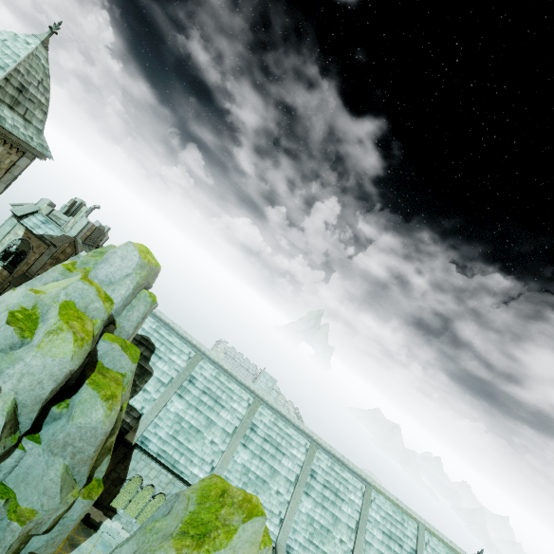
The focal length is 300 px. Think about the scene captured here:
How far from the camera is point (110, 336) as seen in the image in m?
13.1

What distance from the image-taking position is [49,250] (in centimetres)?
2792

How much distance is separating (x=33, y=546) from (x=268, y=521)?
549 inches

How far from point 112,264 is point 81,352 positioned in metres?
5.46

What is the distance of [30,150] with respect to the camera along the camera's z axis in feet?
61.3

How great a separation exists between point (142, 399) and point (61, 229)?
18.6 m

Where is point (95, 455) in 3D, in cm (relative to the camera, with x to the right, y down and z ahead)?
(-680, 671, 1143)

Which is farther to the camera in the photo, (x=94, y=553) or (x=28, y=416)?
(x=94, y=553)

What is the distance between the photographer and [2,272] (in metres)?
27.5

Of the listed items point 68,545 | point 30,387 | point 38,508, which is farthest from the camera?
point 68,545

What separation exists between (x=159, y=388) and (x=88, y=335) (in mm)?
12281

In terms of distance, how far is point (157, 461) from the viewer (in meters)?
19.2

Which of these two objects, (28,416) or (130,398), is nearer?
(28,416)

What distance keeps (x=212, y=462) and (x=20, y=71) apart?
84.3ft

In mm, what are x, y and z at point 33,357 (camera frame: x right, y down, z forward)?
(-7767, 2574, 9835)

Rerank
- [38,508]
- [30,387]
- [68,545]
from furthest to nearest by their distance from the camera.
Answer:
[68,545] → [38,508] → [30,387]

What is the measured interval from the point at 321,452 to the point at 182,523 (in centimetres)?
1693

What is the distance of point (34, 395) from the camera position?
32.9 feet

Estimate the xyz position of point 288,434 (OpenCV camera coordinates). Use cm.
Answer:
(96, 1277, 2429)

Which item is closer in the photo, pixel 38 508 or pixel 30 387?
pixel 30 387

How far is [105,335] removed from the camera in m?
13.0

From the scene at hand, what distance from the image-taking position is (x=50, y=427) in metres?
11.0

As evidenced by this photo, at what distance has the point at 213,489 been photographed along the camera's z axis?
11740mm
